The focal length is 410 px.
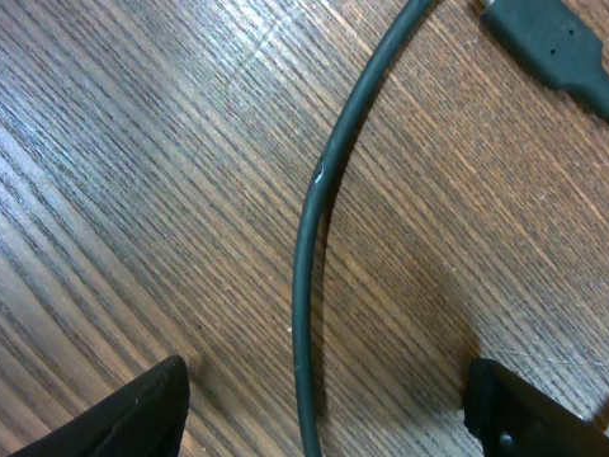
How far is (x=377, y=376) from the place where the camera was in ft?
0.321

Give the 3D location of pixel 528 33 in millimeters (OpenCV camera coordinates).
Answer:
(46, -40, 81)

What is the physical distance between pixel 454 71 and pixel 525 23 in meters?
0.016

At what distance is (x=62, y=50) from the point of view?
0.317 ft

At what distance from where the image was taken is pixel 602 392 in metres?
0.093

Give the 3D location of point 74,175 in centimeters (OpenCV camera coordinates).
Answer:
(-5.4, -1.2, 10.0)

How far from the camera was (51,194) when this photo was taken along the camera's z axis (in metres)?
0.101

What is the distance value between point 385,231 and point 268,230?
2.7 cm

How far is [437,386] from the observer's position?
9.7cm

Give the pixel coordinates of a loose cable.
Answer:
(307, 254)

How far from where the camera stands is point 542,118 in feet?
0.286

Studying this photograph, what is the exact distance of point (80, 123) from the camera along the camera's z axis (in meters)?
0.098

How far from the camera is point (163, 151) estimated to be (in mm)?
97

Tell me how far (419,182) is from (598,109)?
0.041 m

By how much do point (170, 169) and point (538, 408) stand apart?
88 mm
